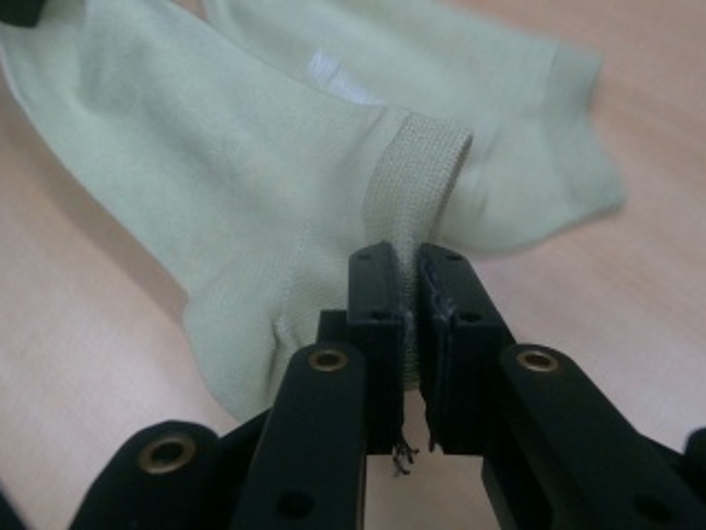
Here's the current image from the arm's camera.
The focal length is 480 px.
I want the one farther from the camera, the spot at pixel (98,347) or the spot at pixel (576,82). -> The spot at pixel (576,82).
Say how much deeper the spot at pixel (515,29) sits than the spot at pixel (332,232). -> 88 mm.
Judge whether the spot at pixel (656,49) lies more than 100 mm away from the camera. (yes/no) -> Yes.
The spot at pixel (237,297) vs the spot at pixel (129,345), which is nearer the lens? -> The spot at pixel (237,297).
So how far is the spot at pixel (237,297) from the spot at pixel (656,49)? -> 204 mm.
